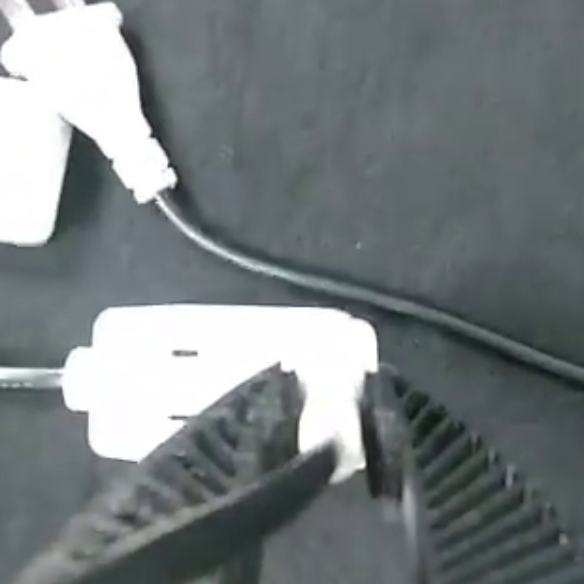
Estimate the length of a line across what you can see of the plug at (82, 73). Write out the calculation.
Real size ~ 2.1 cm
Edges: (51, 106), (121, 35)
Apparent size = sqrt((121 - 51)**2 + (106 - 35)**2) = 100 px
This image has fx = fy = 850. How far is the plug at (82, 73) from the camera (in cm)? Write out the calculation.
Distance from the camera = focal length * real size / apparent size = 850 * 2.1 / 100 = 17.9 cm
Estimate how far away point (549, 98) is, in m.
0.182
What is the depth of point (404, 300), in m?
0.179
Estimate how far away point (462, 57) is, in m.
0.184
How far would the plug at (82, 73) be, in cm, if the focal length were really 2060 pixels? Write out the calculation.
Distance from the camera = focal length * real size / apparent size = 2060 * 2.1 / 100 = 43.3 cm
